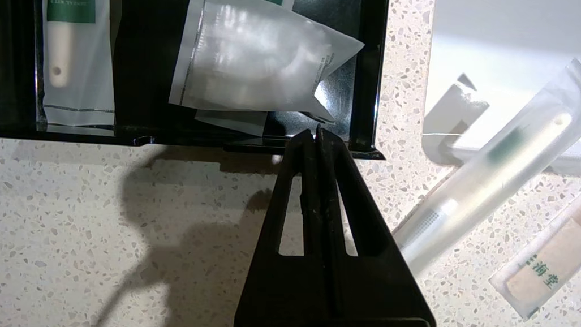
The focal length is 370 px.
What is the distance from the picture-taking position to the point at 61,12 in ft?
0.657

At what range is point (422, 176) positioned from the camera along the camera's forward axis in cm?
24.6

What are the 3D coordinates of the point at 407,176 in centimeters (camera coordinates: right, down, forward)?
(7.7, 0.9, 24.6)

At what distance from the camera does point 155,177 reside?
0.234 meters

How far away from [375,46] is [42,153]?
21.3 cm

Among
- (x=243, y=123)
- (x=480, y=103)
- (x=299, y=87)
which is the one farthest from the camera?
(x=480, y=103)

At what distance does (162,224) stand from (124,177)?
0.124 feet

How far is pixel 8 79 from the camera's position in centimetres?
19.7

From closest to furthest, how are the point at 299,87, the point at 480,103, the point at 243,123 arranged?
the point at 299,87 < the point at 243,123 < the point at 480,103

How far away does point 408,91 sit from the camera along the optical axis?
243 millimetres

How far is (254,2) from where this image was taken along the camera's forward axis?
0.641 ft

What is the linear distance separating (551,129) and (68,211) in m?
0.318

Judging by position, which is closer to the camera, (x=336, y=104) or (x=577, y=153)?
(x=336, y=104)

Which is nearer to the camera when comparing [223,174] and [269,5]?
[269,5]

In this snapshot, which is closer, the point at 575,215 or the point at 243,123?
the point at 243,123

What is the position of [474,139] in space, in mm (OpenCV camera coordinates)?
(124, -16, 250)

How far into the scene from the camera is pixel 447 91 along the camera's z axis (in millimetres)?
247

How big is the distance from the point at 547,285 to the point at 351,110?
0.597ft

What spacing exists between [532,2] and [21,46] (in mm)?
323

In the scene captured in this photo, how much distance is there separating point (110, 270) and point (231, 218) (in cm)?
8.5

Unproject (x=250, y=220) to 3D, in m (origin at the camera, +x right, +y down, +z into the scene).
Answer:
(-0.026, 0.037, 0.241)

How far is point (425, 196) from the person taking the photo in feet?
0.809

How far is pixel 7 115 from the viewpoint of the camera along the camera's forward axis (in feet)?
0.643
